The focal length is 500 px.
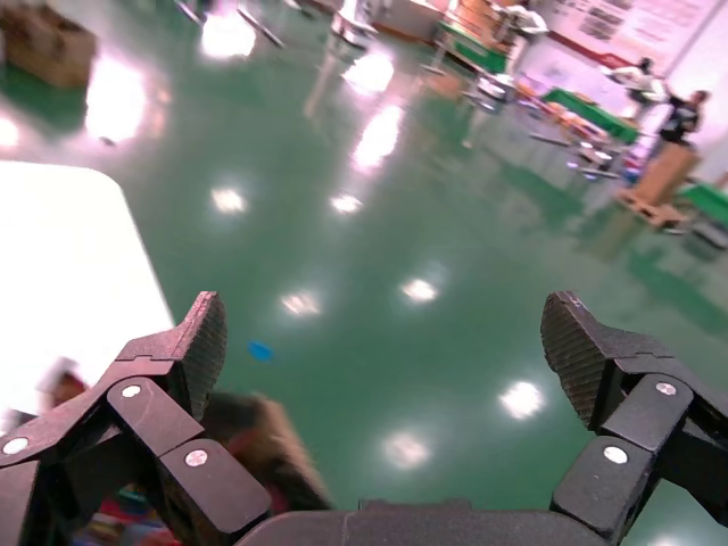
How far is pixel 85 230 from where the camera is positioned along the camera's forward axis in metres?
0.837

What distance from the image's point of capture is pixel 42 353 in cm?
63.3

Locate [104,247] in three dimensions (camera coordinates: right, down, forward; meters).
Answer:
(-0.441, -0.043, 0.825)

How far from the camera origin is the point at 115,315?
730 millimetres

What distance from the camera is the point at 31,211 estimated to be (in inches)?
32.07

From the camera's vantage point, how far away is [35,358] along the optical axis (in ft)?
2.045

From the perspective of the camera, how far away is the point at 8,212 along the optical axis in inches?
31.22

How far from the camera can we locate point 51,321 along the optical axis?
0.675 m

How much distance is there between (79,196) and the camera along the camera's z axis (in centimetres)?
89.6

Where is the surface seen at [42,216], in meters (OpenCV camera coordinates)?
(-0.543, -0.095, 0.817)

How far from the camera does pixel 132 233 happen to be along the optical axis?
0.881 metres

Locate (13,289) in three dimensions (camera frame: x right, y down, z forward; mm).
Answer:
(-501, 23, 687)
